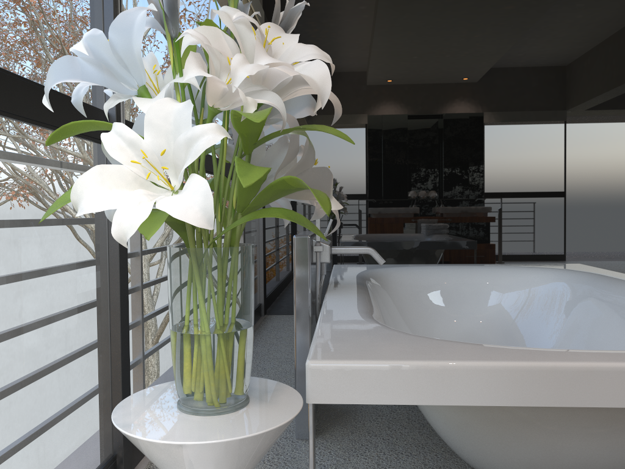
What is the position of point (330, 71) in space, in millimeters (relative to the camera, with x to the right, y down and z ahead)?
(137, -1199, 4128)

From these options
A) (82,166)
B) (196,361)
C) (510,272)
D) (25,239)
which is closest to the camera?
(196,361)

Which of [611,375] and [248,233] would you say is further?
[248,233]

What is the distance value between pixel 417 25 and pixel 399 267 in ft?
7.08

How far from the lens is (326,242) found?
2.02m

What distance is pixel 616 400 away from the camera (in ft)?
3.32

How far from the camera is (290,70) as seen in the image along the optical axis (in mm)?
753

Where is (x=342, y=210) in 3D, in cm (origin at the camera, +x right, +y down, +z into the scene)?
(23, -14, 416)

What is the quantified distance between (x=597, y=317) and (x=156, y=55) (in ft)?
7.86

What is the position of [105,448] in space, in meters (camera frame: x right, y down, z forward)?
(-1.15, 1.22, 3.00)

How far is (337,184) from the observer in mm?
4149

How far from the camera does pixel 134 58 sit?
2.58 ft

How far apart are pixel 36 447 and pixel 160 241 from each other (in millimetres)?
8429

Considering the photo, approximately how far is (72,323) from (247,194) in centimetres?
145

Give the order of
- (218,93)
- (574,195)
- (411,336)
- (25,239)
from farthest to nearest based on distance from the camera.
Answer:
(574,195), (25,239), (411,336), (218,93)

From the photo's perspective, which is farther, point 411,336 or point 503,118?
point 503,118

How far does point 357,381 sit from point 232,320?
33 cm

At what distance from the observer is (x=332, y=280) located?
2.29 meters

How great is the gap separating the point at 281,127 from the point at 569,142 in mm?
3624

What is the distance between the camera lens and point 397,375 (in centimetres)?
104

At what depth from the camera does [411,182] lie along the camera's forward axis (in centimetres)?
411

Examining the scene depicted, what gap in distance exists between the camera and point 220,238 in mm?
890

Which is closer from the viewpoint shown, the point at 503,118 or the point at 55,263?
the point at 55,263
